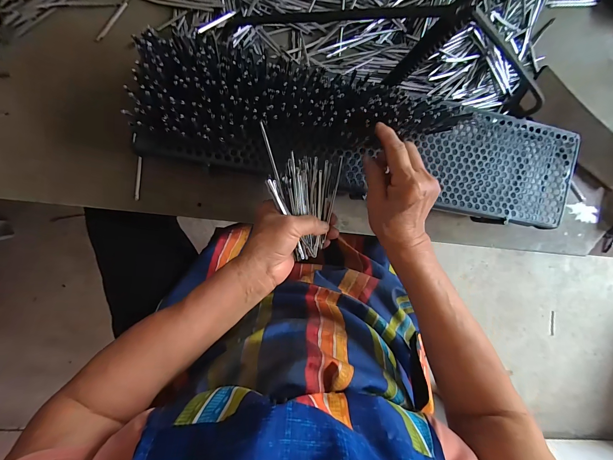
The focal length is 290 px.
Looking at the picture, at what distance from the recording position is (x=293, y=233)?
1.032 feet

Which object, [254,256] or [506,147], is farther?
[506,147]

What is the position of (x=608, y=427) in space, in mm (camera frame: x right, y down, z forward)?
(1276, 833, 1216)

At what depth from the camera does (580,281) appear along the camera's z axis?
1.150 meters

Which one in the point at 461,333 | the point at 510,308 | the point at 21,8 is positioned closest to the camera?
the point at 461,333

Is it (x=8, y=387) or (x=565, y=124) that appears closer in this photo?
(x=565, y=124)

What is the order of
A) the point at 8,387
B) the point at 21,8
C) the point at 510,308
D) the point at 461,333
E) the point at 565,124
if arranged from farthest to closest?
the point at 510,308 → the point at 8,387 → the point at 565,124 → the point at 21,8 → the point at 461,333

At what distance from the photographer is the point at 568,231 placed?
1.731 feet

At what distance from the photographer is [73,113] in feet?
1.360

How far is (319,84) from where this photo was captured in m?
0.330

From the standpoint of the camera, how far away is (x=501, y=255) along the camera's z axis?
3.498 feet

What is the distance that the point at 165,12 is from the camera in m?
0.412

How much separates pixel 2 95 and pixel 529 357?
1.666 meters

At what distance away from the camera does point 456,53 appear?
459mm

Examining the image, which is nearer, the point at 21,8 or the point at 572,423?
the point at 21,8

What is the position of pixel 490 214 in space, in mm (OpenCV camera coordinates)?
(270, -23, 422)

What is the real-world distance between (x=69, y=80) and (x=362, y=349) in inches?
21.38

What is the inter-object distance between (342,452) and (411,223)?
0.223 m

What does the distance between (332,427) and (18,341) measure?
3.605ft

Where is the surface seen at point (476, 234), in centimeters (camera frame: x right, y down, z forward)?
(29.7, 0.8, 50.2)

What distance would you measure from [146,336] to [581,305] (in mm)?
1553

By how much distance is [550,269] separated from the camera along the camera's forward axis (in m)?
1.129

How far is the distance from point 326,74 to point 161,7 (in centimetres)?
27.8
